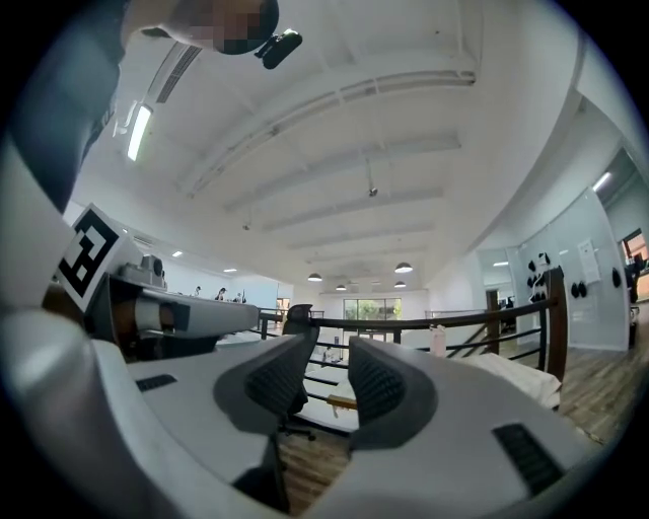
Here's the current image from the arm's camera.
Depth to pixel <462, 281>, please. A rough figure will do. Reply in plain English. The distance from the camera to pixel <462, 281> is 10 feet.
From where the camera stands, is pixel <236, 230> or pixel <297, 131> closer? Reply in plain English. Between pixel <236, 230> and pixel <297, 131>, the one closer to the camera is pixel <297, 131>.
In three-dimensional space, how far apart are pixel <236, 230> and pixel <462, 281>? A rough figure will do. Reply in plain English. The distance separating pixel <236, 230> and pixel <462, 281> is roughly 22 feet.
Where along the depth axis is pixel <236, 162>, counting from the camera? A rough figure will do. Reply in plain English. Looking through the camera, pixel <236, 162> is about 7 feet away.
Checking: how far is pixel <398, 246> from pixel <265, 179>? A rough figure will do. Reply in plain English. The distance of pixel <398, 246> from pixel <265, 179> is about 16 feet.
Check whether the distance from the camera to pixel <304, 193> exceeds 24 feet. no
